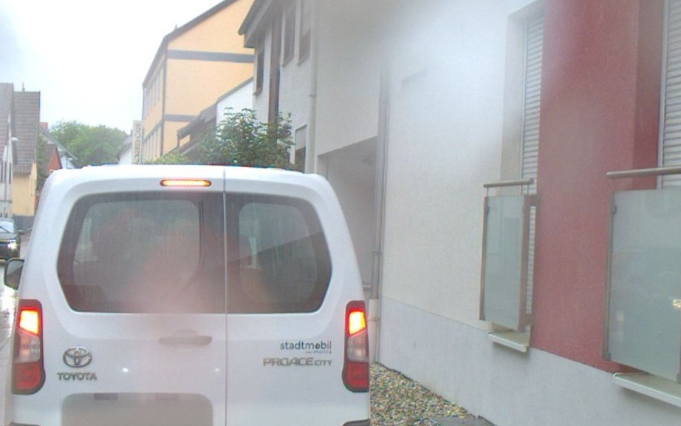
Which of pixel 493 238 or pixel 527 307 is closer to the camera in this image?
pixel 527 307

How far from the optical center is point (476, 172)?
10.4 m

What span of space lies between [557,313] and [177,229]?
369 cm

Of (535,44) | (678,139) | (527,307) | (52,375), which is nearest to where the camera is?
(52,375)

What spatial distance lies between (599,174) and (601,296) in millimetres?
726

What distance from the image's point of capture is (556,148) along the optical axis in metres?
8.43

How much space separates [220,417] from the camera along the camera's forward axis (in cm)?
540

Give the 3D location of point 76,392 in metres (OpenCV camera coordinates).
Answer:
(-1.19, 0.77, 5.32)

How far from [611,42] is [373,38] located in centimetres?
801

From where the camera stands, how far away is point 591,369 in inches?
300

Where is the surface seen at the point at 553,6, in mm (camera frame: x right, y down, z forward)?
(1518, -1404, 8636)

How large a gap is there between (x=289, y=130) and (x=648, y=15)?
14140 mm

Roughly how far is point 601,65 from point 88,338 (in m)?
3.93

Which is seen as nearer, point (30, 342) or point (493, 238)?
point (30, 342)

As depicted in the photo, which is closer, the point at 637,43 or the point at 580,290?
the point at 637,43

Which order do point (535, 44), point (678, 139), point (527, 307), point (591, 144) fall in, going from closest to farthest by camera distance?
point (678, 139), point (591, 144), point (527, 307), point (535, 44)

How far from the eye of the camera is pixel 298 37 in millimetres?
23051

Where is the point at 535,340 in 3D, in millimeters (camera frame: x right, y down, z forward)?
(1410, 882, 8773)

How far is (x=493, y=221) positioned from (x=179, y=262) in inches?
179

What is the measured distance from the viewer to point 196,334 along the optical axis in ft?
17.7

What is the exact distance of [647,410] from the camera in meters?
6.79

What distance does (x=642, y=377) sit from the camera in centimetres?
686

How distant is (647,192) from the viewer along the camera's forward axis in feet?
22.1
